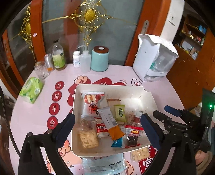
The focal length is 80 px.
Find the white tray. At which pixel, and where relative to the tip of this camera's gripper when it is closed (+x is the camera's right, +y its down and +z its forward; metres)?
(146,97), offset (0.184, -0.008, 0.224)

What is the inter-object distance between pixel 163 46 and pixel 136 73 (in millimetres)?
254

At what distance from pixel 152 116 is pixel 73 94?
0.365 metres

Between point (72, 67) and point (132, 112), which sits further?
point (72, 67)

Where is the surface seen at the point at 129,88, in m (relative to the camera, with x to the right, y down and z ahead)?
(0.093, -0.011, 0.339)

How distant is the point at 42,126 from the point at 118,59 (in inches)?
24.42

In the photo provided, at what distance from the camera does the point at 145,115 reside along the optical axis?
10.0 centimetres

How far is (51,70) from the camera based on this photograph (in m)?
0.426

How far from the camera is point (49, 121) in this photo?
0.260 meters

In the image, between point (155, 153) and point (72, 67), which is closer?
point (155, 153)

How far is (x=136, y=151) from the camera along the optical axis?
0.227 m

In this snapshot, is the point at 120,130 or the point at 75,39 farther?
the point at 75,39

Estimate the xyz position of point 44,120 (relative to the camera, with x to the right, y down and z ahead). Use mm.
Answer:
(-257, 122, 254)

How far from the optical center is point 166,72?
457 millimetres

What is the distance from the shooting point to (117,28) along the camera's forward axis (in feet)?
1.281

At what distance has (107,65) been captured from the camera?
495 mm

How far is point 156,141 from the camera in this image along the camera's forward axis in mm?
61

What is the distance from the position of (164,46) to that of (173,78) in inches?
71.26
